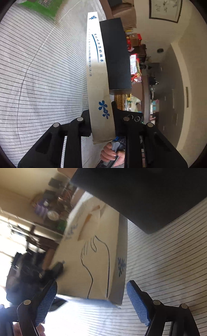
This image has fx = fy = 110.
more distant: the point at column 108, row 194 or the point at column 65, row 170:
the point at column 65, row 170
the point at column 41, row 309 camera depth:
62 mm
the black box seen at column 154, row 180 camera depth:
77 mm
